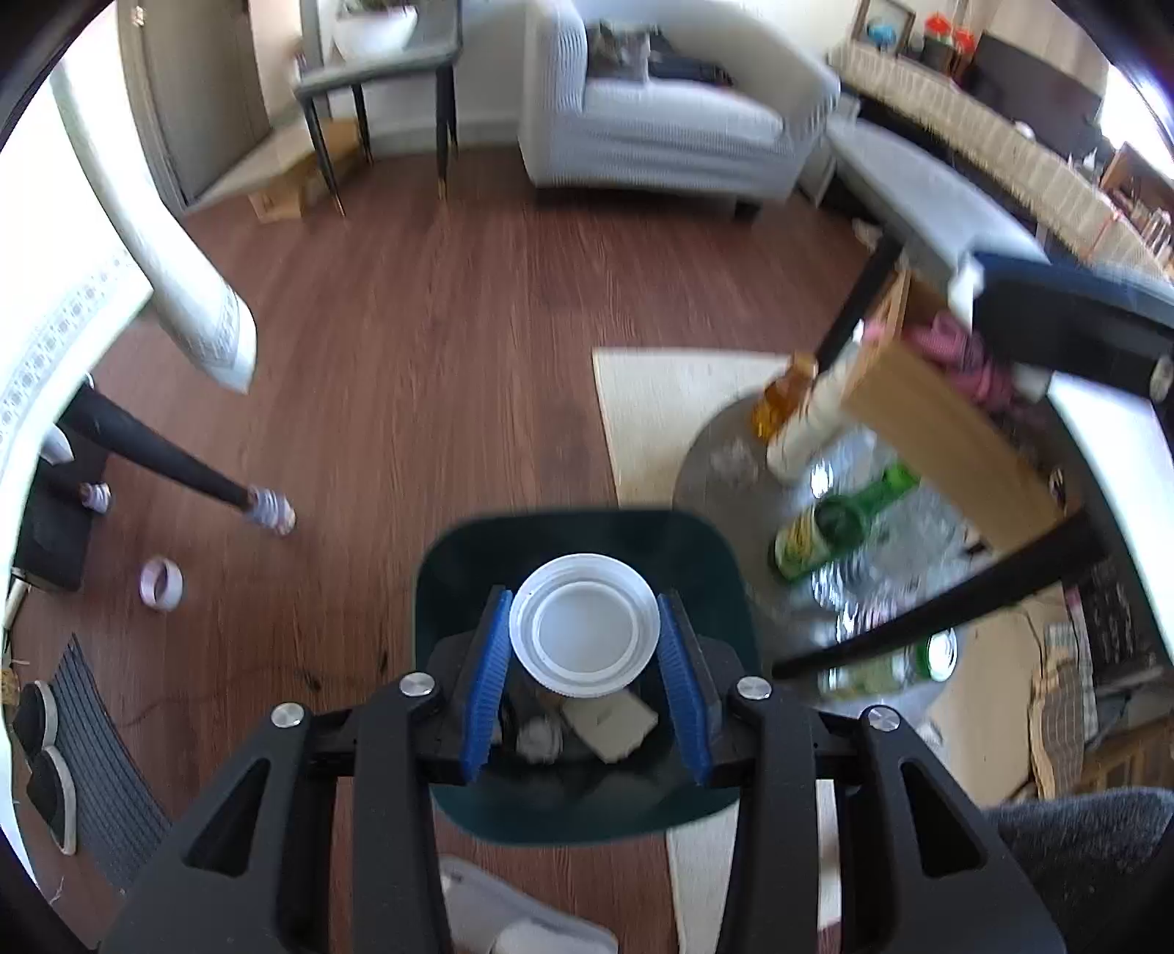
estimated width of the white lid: 4.2 centimeters
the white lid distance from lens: 12.2 centimeters
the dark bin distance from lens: 33.2 centimeters
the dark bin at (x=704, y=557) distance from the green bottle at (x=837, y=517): 14.5 centimeters
